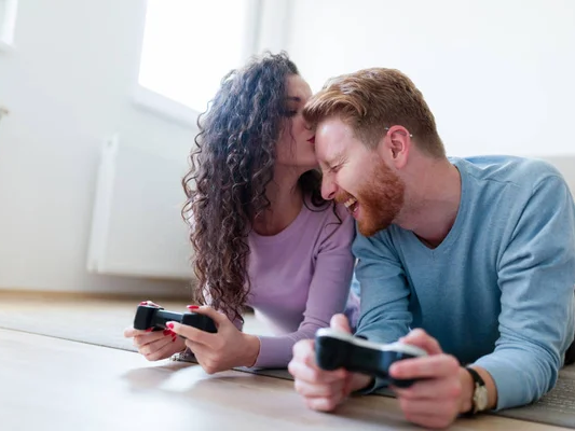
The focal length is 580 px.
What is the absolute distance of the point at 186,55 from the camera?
10.7 feet

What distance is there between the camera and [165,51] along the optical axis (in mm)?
3072

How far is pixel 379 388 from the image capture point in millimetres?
889

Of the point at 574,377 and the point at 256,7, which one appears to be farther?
the point at 256,7

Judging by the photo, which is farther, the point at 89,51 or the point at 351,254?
the point at 89,51

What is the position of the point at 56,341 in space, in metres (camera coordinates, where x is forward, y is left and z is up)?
(1.23, 0.49, -0.27)

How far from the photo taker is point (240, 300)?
1.09 m

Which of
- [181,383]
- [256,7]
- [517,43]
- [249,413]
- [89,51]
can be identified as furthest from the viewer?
[256,7]

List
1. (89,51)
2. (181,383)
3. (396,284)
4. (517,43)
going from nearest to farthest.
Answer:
(181,383), (396,284), (89,51), (517,43)

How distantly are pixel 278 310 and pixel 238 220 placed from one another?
263 mm

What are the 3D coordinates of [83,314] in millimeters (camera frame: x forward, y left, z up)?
(1888, 667, -323)

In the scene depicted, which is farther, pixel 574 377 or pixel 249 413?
pixel 574 377

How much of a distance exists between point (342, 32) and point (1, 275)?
7.98 feet

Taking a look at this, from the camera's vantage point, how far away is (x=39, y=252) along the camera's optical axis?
238cm

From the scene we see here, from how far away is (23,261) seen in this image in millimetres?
2320

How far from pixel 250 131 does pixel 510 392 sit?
63cm

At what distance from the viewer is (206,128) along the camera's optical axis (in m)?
1.15

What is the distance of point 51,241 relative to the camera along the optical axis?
2423 millimetres

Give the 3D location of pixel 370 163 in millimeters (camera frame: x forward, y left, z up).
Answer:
(965, -140, 88)

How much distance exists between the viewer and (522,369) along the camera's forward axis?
764 millimetres

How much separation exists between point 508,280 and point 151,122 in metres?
2.30

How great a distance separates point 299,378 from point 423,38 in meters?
3.03

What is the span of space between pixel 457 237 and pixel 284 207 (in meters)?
0.36
